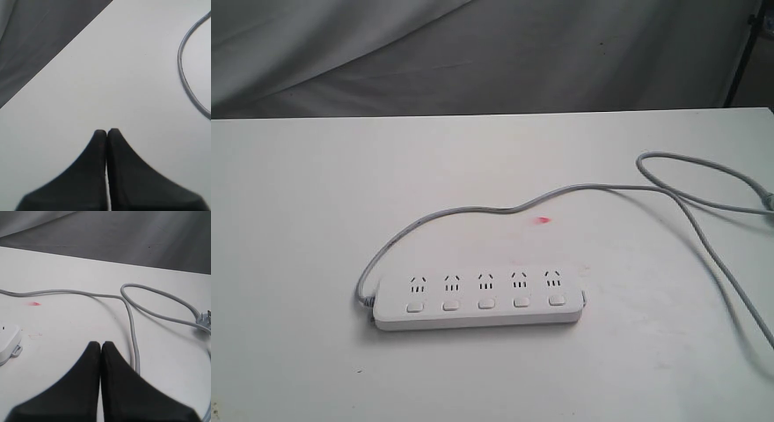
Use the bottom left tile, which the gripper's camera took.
Q: left or right for the grey plug at pixel x=208, y=319
A: Right
Q: how much further does the gripper need to advance to be level with the grey plug at pixel x=208, y=319
A: Roughly 28.7cm
